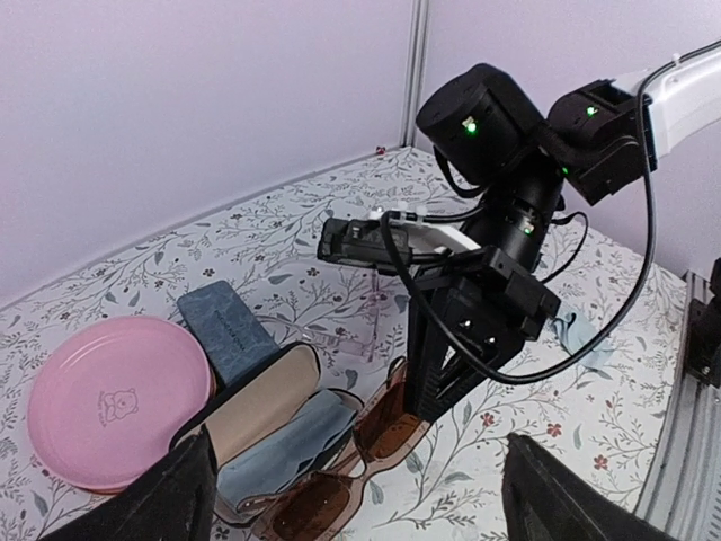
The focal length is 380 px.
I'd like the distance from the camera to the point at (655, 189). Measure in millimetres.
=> 569 mm
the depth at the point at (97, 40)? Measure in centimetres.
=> 36.9 cm
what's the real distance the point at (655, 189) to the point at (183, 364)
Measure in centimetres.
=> 80.7 cm
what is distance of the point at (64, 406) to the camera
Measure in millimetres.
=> 287 mm
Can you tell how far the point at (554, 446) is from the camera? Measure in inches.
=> 12.3 in
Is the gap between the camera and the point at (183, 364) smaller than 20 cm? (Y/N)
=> N
